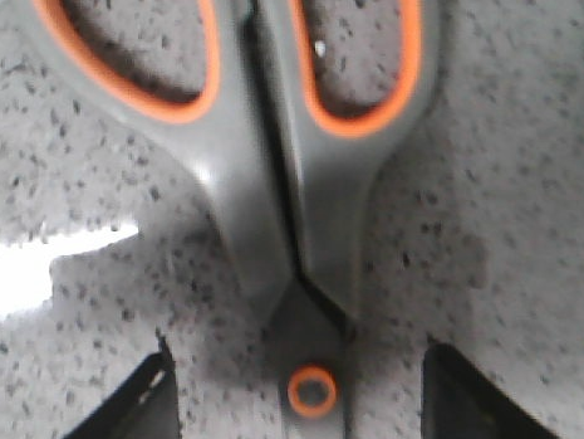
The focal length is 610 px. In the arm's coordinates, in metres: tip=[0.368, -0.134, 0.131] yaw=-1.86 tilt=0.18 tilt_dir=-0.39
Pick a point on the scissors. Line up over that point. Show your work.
Scissors: at (288, 186)
Where the gripper would land: (301, 367)
Gap right in the picture: about -0.002 m
Gap up in the picture: about 0.039 m
Picture right, in the arm's axes = (cos(yaw), sin(yaw)) = (cos(-1.86), sin(-1.86)) = (-0.285, -0.958)
Picture up, in the arm's axes = (-sin(yaw), cos(yaw)) = (0.958, -0.285)
Move = gap right * picture right + gap up * picture up = -0.002 * (-0.285, -0.958) + 0.039 * (0.958, -0.285) = (0.038, -0.009) m
Target = tip + move = (0.368, -0.134) + (0.038, -0.009) = (0.406, -0.143) m
Distance to move = sqrt(0.038^2 + (-0.009)^2) = 0.039 m
Lined up before the move (within 0.02 m)? 0.039 >= 0.02, so no
